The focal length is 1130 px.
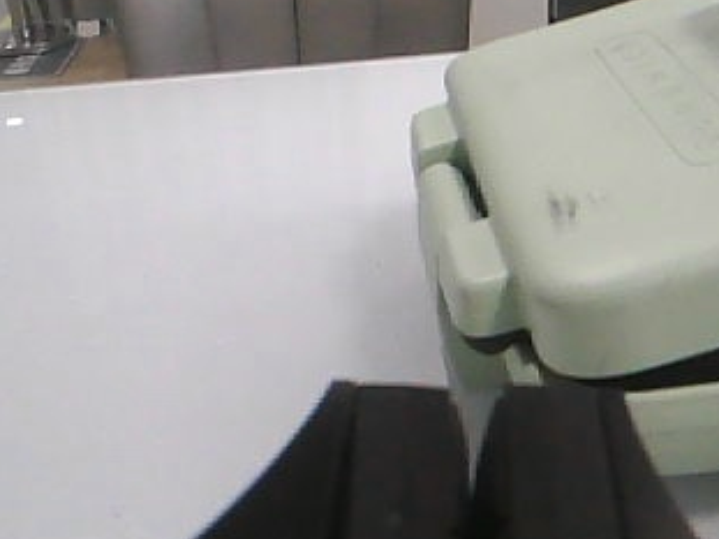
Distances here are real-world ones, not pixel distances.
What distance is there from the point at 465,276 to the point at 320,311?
174 millimetres

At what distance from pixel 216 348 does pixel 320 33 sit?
1131 millimetres

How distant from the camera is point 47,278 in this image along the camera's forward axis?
0.609 metres

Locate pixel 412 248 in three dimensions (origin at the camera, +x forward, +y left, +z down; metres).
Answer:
(0.601, -0.028, -0.011)

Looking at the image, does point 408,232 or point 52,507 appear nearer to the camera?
point 52,507

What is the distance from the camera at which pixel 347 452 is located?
0.103 m

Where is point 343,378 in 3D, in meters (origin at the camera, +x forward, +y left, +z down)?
(0.495, 0.007, 0.047)

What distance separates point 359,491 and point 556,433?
0.066 feet

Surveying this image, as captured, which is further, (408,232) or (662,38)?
(408,232)

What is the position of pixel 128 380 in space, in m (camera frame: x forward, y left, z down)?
(0.509, 0.099, 0.048)

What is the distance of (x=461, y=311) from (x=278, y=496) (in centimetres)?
29.4

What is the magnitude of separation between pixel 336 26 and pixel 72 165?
2.899 ft

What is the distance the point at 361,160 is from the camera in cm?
71.9

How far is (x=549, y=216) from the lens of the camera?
0.382 m

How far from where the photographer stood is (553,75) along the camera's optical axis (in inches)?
19.09

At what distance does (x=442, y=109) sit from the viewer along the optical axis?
0.519 meters

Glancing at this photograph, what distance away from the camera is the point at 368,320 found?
53.8cm

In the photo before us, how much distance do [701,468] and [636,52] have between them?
0.634 ft

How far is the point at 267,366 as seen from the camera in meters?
0.508

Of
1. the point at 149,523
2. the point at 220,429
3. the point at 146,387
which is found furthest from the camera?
the point at 146,387

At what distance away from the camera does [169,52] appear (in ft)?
5.012

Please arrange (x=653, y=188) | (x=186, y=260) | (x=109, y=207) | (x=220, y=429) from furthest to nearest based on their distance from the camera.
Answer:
(x=109, y=207) → (x=186, y=260) → (x=220, y=429) → (x=653, y=188)

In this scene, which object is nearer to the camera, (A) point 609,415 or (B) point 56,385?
(A) point 609,415
